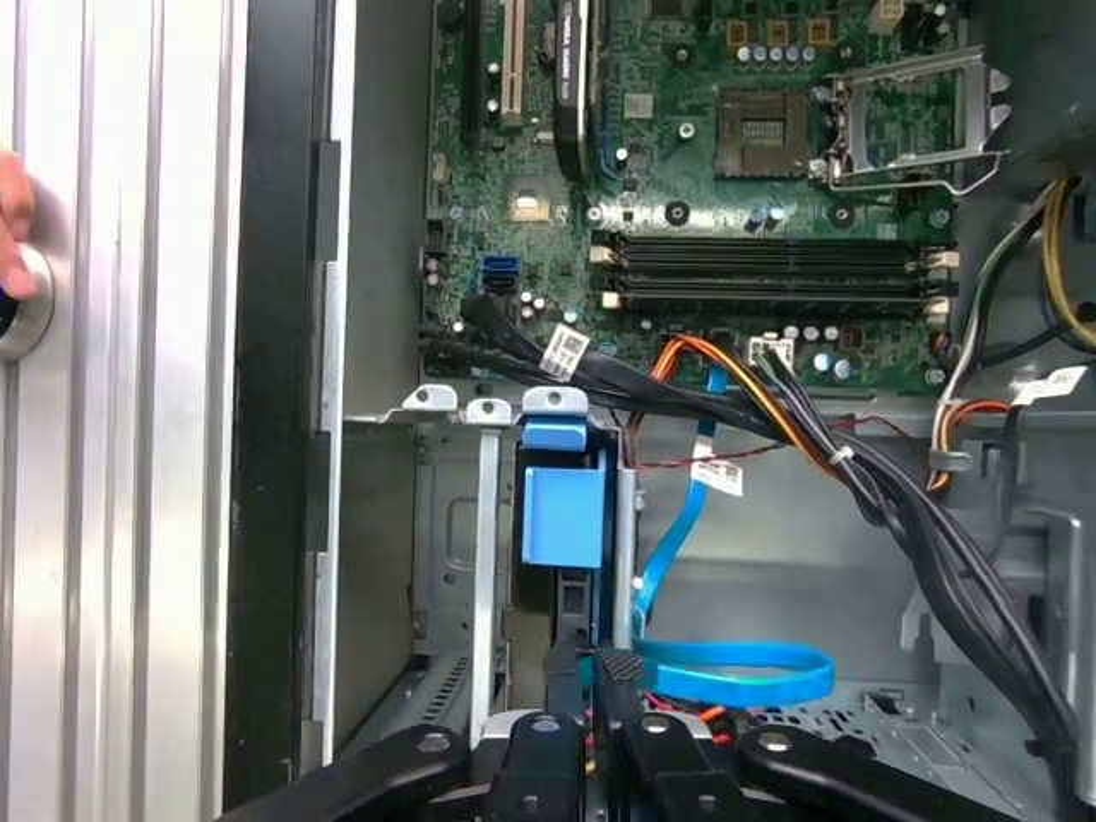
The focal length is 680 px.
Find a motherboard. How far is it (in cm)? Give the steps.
Position in the image: (720, 172)
Endpoints: (429, 178), (952, 198)
Span in pixels = sqrt((952 - 429)**2 + (198 - 178)**2) = 523 px
Physical span ~ 24.2 cm
Distance = focal length * physical span / span in pixels = 680 * 24.2 / 523 = 31.5 cm
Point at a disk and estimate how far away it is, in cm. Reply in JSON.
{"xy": [564, 516], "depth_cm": 18.1}
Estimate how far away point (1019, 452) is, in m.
0.248
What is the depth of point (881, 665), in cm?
32.6
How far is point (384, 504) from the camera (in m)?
0.293
